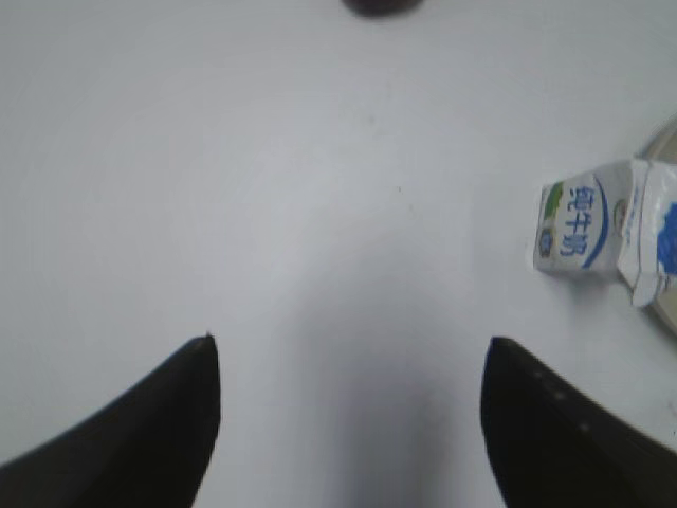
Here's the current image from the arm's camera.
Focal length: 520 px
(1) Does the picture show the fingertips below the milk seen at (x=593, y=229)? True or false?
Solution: True
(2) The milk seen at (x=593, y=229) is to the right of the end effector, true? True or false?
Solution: True
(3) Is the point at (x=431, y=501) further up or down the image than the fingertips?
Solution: Down
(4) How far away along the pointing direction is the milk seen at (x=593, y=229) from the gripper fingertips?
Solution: 194 mm
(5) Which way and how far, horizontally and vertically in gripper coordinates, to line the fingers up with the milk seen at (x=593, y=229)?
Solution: 147 mm to the right, 31 mm down
